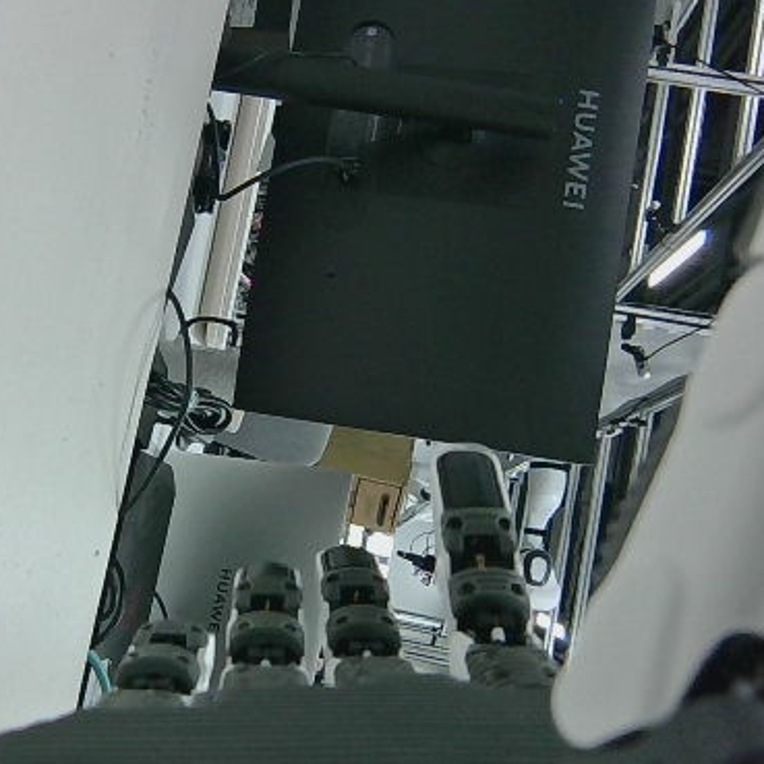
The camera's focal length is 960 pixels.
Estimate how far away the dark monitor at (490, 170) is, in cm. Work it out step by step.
Physical size ≈ 30.5 cm
Edge pixels: (278, 144), (627, 187)
Apparent size = √((627 - 278)² + (187 - 144)²) = 352 px
Distance from the camera = focal length · physical size / apparent size = 960 · 30.5 / 352 = 83.2 cm
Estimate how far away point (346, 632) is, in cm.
20.8
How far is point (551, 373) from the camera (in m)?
0.807
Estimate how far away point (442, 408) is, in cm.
81.9
